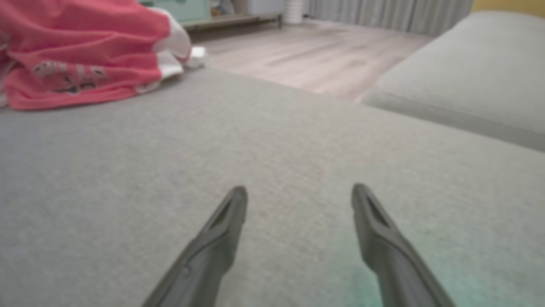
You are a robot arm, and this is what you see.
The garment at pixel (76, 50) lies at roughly 0.25 m from the camera.
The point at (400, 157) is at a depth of 0.17 m.
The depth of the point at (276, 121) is 0.22 m.
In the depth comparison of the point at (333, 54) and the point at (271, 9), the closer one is the point at (333, 54).
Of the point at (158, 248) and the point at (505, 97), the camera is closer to the point at (158, 248).
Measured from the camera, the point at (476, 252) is 0.10 m away.
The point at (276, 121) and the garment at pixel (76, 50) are 0.19 m apart.
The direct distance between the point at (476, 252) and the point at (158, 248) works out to 0.14 m.
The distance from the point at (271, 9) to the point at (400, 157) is 2.88 m.
